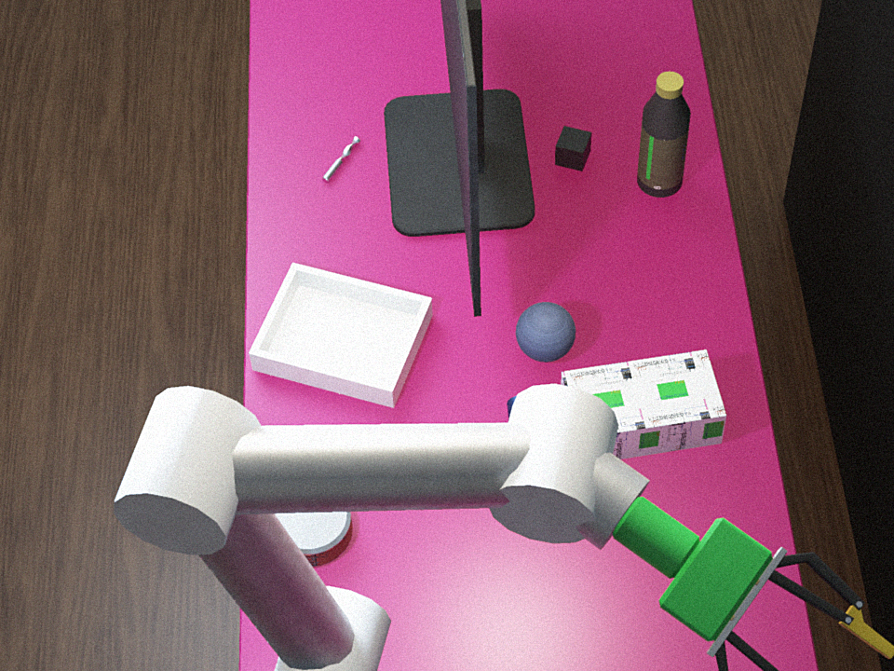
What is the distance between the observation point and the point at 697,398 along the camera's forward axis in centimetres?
188.3

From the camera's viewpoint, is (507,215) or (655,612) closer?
(655,612)

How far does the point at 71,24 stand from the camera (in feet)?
10.775

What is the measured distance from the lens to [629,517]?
4.605ft

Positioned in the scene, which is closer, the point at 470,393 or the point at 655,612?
the point at 655,612

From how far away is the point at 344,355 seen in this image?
199.4 cm

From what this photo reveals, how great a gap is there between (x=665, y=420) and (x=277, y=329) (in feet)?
1.498

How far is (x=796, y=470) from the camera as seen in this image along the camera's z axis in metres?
2.687

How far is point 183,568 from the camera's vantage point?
262.0 cm

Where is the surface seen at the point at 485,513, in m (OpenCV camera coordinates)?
(0.041, 0.188, 1.874)

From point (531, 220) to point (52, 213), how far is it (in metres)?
1.205

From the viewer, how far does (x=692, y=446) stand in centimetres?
191.1

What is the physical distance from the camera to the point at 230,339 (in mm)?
2858

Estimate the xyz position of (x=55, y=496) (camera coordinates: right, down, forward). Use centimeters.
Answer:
(-59.4, 24.4, 269.8)

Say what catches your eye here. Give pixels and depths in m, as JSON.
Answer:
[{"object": "cube", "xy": [573, 148], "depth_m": 2.120}, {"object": "monitor", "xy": [435, 157], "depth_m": 2.152}]

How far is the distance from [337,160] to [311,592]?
80.0cm

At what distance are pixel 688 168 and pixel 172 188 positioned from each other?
1.182 meters

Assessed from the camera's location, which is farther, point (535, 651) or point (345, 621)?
point (535, 651)
